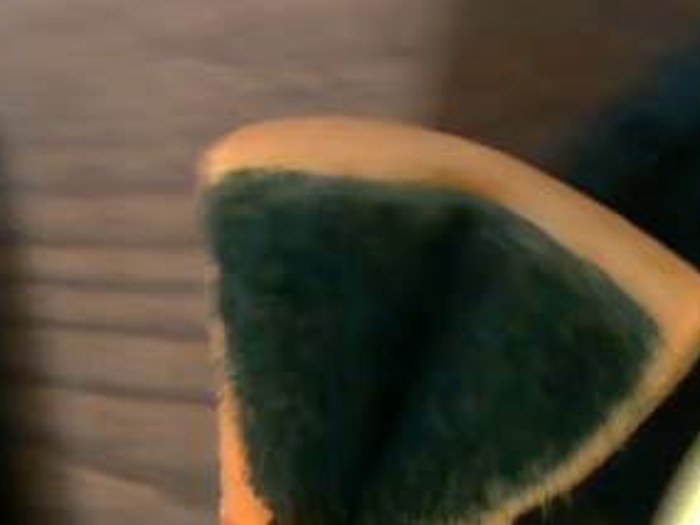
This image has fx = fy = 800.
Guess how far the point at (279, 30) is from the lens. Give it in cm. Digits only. 17.0
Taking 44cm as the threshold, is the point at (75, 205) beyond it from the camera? No
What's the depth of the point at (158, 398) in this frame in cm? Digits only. 17.9
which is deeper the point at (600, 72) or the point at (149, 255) point at (149, 255)
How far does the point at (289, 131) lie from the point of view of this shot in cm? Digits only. 16.8
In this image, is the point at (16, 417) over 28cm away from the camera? No
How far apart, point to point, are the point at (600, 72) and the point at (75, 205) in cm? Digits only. 12.0
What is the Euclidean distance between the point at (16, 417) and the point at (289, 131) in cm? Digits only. 9.7
